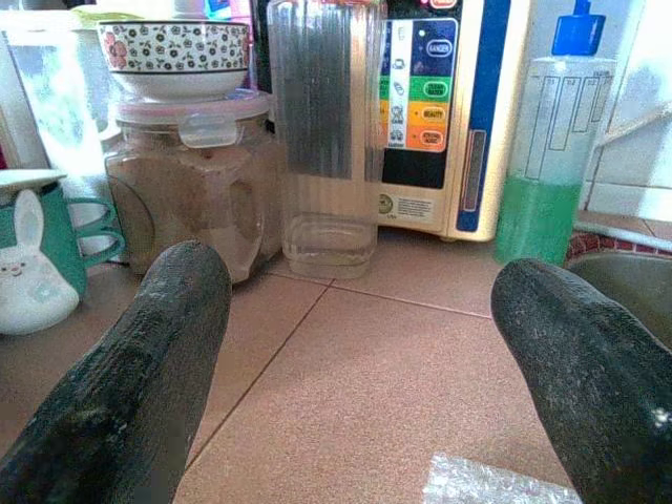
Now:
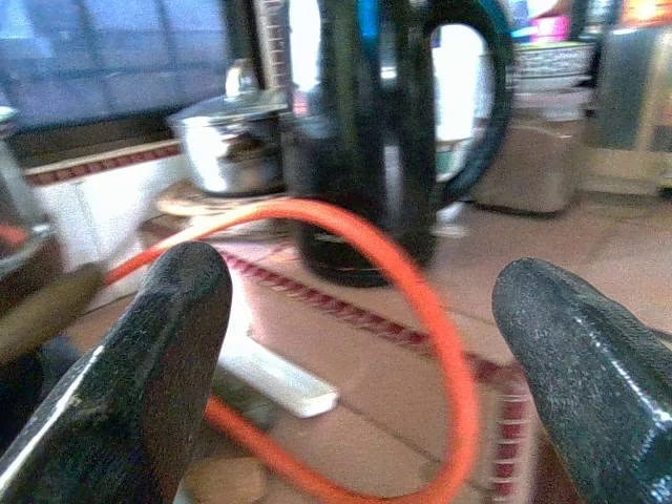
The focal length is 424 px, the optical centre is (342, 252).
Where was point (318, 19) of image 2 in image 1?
out of view
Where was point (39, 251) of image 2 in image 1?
out of view
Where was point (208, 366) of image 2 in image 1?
on the gripper
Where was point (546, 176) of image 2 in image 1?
[211, 232]
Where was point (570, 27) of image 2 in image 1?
out of view
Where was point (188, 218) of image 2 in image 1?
out of view
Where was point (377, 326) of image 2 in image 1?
out of view
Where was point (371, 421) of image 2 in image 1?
out of view
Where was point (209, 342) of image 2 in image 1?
on the gripper
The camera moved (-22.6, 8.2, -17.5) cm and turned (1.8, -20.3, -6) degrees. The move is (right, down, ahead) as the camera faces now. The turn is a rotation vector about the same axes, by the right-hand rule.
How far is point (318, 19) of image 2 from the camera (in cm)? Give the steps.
In image 1: out of view, so can't triangulate
Depth ≈ 32.9 cm
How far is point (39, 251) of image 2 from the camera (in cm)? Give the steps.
In image 1: out of view, so can't triangulate
Depth ≈ 27.0 cm
